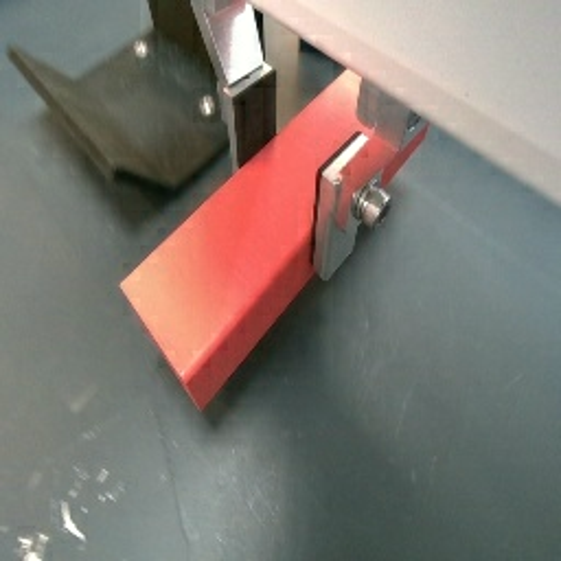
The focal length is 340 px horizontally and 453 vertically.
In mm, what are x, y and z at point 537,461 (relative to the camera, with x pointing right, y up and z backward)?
(106, -54, -136)

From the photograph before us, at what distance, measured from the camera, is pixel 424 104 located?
0.07 metres

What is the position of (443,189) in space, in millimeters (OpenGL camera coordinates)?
(99, 40, -198)

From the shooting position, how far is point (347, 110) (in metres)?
0.17

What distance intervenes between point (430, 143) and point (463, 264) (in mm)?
70

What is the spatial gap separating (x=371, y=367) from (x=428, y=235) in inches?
2.70

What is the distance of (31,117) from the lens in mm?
238

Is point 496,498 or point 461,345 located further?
point 461,345

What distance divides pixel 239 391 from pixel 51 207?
14.5 cm

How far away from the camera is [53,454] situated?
0.469 feet

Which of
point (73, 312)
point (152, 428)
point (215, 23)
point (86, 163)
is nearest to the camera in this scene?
point (215, 23)

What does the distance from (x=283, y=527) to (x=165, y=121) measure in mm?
188

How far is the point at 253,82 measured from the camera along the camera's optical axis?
14.0 cm

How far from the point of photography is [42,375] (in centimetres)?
15.8

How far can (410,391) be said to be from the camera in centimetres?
14.9

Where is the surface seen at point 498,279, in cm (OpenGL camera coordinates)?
(11.4, 0.0, -17.2)

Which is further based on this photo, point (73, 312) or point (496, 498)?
point (73, 312)

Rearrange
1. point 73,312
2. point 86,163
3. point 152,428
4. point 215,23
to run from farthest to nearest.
point 86,163, point 73,312, point 152,428, point 215,23

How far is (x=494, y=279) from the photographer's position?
172mm

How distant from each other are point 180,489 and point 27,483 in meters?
0.06

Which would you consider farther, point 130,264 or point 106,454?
point 130,264

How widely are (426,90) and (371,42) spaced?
1.5cm

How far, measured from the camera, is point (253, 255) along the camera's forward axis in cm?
13.4
